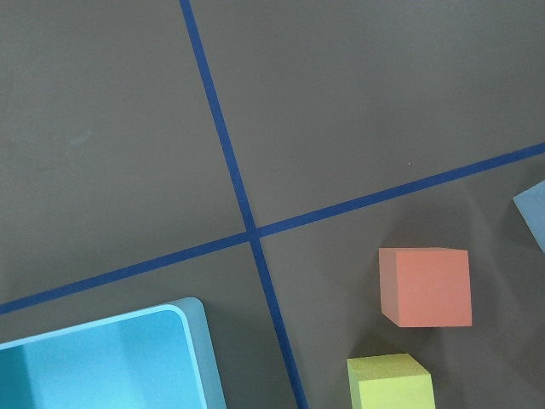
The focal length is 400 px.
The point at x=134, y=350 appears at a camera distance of 38cm.
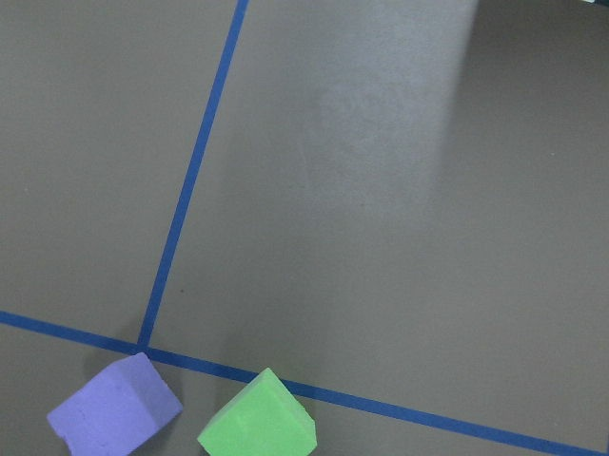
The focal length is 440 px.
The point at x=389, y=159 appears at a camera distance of 39cm.
